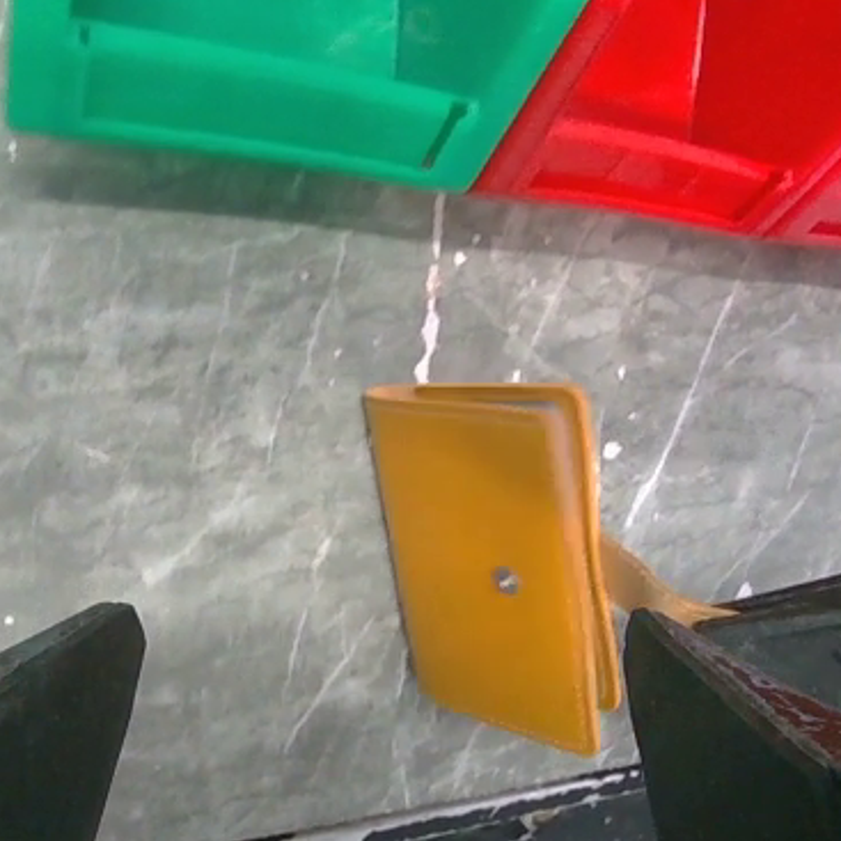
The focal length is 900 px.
Input: The green bin at pixel (x=287, y=65) would fall on which page of a book spread, left or right, if the image is printed mirrored? Answer in JSON.
Output: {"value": "right"}
Input: If the image were cropped to keep only x >= width / 2, would the part of the green bin at pixel (x=287, y=65) be cut out? Answer in JSON.
Output: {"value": "yes"}
